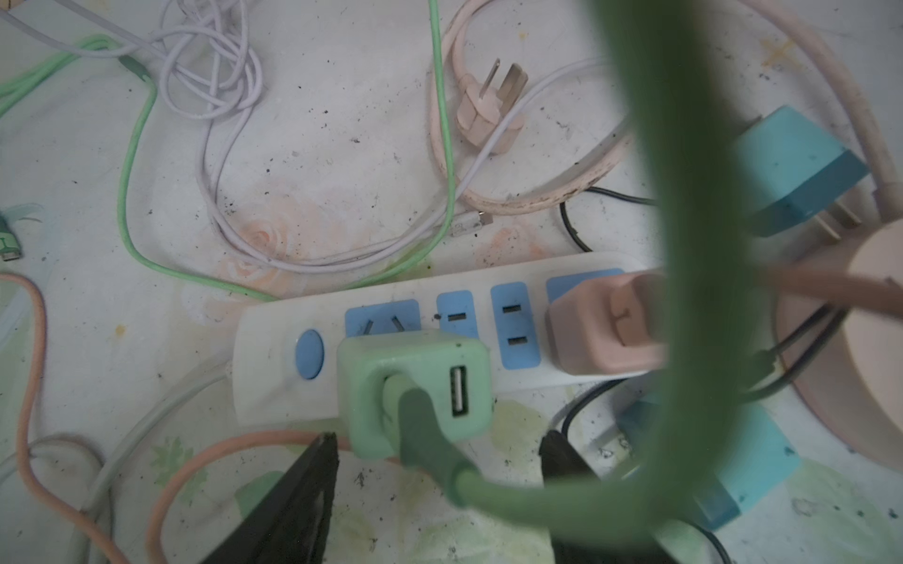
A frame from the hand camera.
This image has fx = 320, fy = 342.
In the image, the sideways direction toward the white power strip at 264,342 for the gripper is left.
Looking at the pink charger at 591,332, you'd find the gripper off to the left in this shot.
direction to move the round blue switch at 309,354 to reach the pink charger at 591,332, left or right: right
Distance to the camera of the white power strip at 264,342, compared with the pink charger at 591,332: farther.
